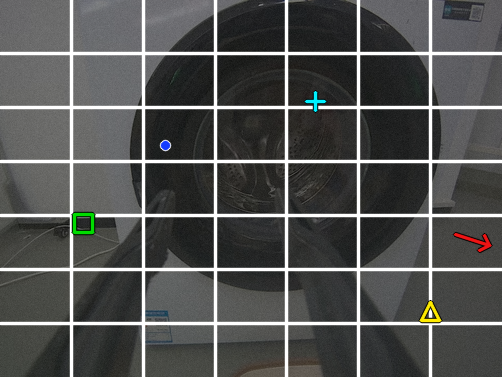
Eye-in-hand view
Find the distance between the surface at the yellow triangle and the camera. 0.769 metres
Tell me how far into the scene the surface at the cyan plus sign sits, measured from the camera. 0.437 metres
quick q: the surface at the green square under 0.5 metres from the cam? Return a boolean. false
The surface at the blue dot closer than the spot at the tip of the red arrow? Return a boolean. true
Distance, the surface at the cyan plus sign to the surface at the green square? 1.117 metres
